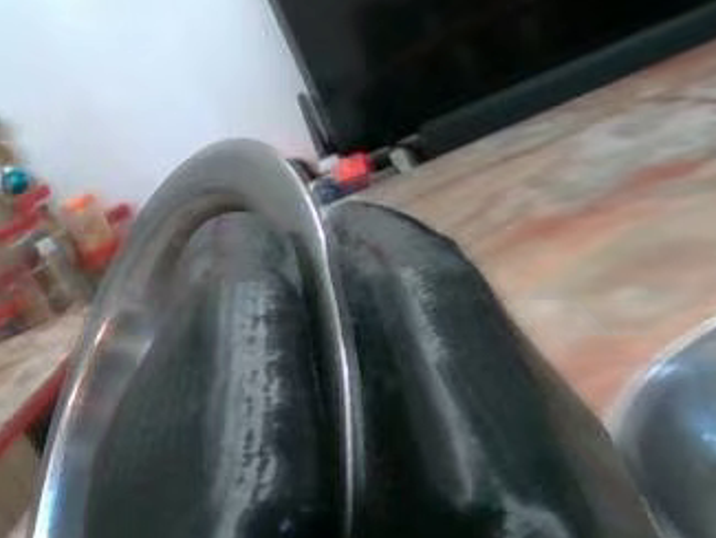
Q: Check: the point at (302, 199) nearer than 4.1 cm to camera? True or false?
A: False
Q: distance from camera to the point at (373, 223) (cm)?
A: 9 cm
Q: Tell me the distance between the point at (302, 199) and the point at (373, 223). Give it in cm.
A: 1 cm
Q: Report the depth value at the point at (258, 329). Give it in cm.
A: 7 cm
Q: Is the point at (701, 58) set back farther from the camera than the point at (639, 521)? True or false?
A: True
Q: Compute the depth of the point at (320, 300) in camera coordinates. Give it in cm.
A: 8 cm
